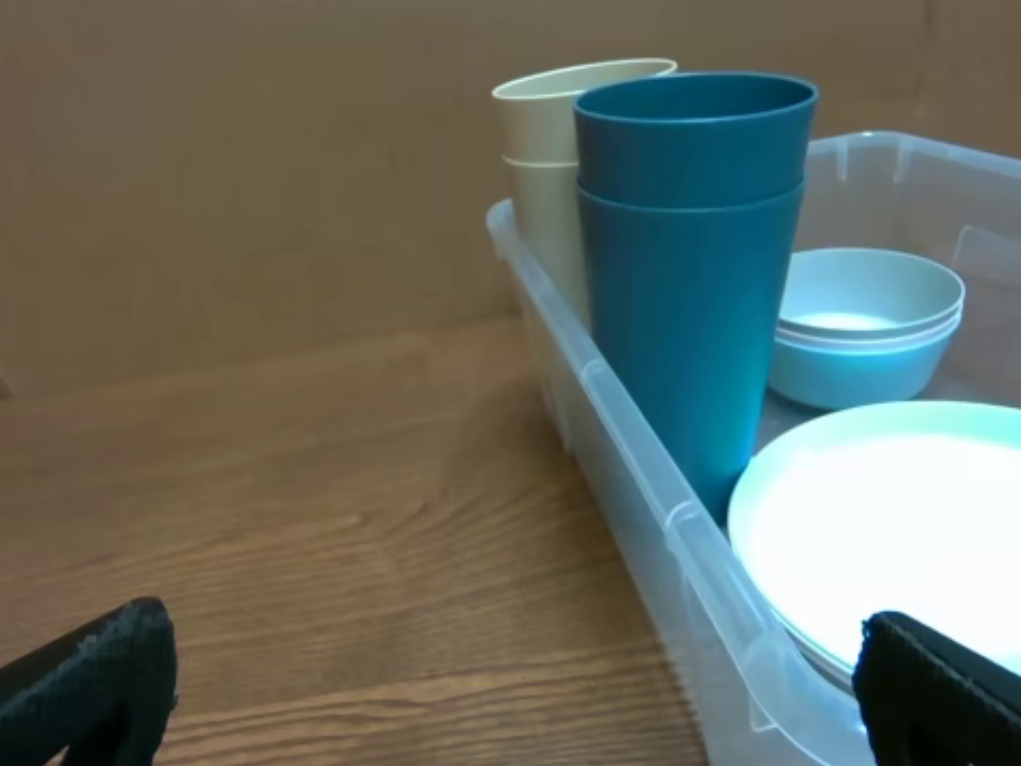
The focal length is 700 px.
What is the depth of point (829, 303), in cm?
46.7
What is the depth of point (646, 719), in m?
0.266
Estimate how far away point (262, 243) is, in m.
0.573
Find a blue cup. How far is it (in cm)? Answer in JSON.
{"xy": [693, 138], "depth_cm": 22.8}
